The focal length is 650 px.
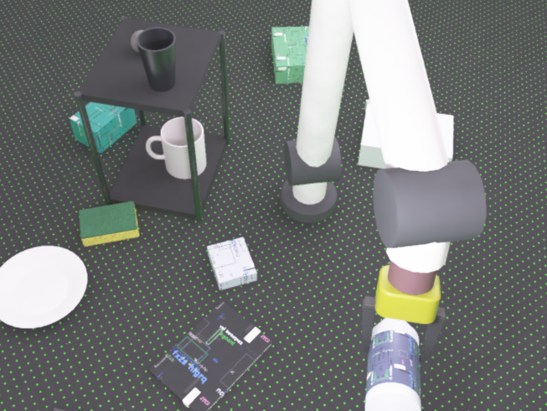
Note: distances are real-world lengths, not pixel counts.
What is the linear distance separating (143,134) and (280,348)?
0.61m

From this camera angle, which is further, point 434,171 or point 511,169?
point 511,169

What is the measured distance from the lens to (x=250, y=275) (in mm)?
1247

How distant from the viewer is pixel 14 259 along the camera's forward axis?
4.138ft

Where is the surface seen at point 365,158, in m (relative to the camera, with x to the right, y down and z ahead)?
(0.206, -0.104, 1.448)

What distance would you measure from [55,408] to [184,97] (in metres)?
0.57

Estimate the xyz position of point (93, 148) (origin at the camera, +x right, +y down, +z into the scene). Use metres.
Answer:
(-0.347, -0.109, 1.246)

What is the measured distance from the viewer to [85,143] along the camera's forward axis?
1.48 metres

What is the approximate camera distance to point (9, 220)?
4.426ft

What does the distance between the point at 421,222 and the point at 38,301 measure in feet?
2.70

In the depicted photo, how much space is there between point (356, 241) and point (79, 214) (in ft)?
1.87

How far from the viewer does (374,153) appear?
56.34 inches

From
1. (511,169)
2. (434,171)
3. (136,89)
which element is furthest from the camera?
(511,169)

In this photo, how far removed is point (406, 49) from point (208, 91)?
3.071ft

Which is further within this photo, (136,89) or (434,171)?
(136,89)

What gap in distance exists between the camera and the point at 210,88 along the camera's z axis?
1.62 metres

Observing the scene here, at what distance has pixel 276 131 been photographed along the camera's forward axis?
153.1 centimetres

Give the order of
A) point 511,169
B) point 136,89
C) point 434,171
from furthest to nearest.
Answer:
point 511,169 > point 136,89 > point 434,171

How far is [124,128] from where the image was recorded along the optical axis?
1506mm

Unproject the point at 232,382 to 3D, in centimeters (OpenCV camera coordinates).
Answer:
(-7.1, 30.7, 112.4)

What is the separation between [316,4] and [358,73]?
0.74 meters

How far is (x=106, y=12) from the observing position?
181.6 cm
